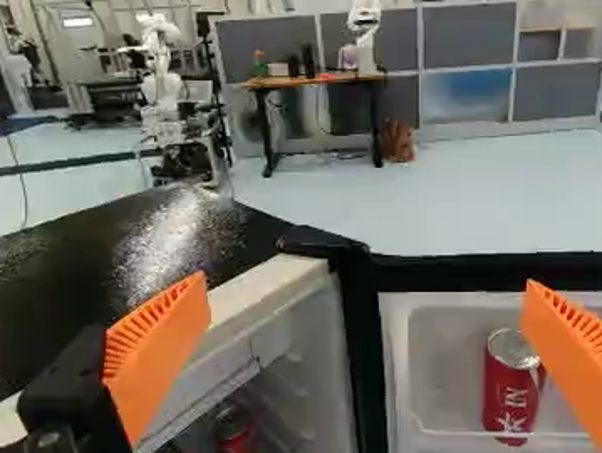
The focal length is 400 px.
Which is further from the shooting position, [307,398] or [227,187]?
[227,187]

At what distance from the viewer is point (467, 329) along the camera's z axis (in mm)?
389

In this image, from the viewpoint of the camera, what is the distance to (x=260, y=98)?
10.018ft

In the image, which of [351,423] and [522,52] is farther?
[522,52]

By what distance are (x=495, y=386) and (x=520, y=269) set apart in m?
0.114

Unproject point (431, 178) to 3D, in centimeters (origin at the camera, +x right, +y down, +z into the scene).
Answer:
(97.2, -35.1, 285.3)

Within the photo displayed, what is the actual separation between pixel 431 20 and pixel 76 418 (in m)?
3.766

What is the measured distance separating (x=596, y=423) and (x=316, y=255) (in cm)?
31.0

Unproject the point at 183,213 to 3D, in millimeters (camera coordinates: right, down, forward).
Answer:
(-151, -18, 562)

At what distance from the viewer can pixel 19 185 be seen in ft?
12.386

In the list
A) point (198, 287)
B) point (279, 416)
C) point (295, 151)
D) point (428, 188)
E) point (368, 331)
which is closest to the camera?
point (198, 287)

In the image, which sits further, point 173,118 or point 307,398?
point 173,118

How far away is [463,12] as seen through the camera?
124.46 inches

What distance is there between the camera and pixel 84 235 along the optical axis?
53.6 cm

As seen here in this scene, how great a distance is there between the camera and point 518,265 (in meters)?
0.357

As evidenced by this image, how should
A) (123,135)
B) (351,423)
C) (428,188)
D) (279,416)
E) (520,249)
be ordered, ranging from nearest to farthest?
(351,423)
(279,416)
(520,249)
(428,188)
(123,135)

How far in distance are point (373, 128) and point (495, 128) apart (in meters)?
1.346

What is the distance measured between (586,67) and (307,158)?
2750 millimetres

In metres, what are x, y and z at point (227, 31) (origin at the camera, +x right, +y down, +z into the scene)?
(-0.551, -1.485, 3.077)

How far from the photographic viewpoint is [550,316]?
145mm

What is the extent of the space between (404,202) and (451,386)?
2.208m

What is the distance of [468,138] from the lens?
3.653 meters

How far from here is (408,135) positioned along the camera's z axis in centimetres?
322.5
